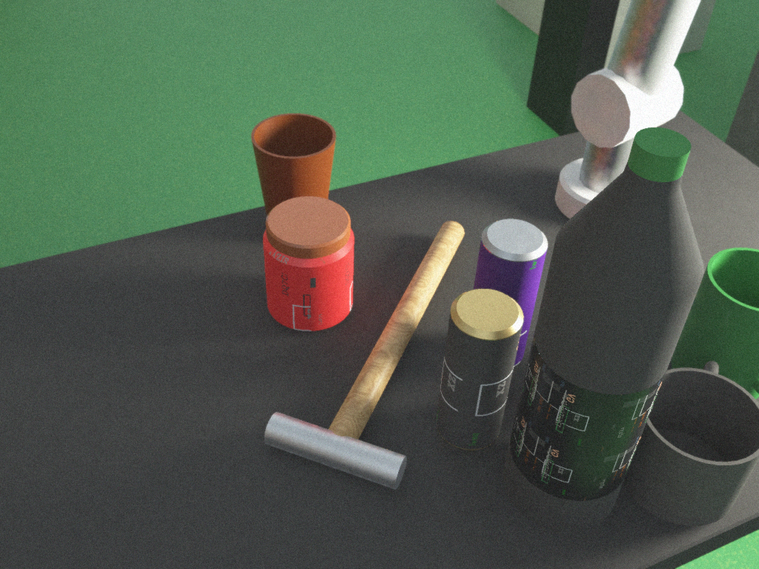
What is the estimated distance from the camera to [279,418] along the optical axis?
66.7 centimetres

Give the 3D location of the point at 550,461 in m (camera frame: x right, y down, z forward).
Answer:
(0.118, 0.123, 0.587)

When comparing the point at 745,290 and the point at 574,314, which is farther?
the point at 745,290

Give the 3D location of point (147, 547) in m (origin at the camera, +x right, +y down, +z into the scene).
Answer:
(-0.166, 0.189, 0.608)

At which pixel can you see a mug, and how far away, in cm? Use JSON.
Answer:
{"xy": [699, 430], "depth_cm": 69.2}

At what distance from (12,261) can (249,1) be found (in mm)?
1453

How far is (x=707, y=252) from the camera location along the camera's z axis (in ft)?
2.910

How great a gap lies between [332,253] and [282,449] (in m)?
0.170

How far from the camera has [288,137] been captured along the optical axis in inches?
33.69

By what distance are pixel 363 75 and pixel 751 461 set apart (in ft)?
6.965

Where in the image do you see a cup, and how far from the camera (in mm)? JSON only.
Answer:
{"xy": [293, 170], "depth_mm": 796}

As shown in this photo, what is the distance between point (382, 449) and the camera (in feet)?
2.135

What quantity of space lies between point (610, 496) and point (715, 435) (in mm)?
126

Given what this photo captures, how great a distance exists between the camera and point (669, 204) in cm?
46.5

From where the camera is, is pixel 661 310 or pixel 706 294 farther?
pixel 706 294

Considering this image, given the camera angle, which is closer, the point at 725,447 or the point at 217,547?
the point at 217,547

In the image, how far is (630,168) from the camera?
1.524 ft

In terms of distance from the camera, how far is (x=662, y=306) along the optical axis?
480 mm

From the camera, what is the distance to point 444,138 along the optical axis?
2309mm
